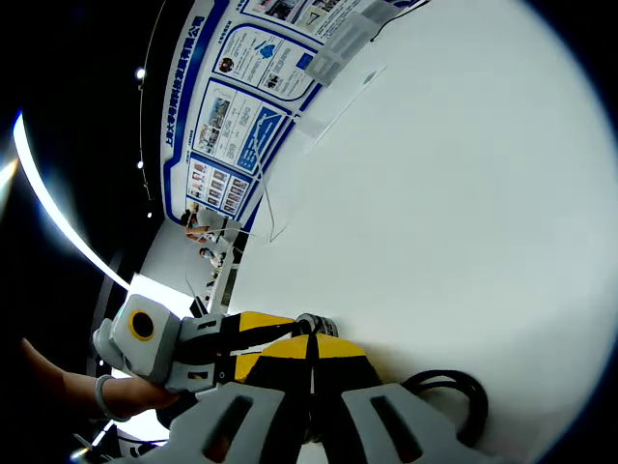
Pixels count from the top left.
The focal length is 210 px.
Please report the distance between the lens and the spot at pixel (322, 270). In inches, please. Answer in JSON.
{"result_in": 7.6}
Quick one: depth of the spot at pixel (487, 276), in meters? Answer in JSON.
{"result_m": 0.062}
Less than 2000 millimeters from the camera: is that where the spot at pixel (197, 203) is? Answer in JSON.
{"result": false}
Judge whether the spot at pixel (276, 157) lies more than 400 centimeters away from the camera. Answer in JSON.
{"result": false}
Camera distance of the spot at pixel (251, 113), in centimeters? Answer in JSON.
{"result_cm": 190.0}
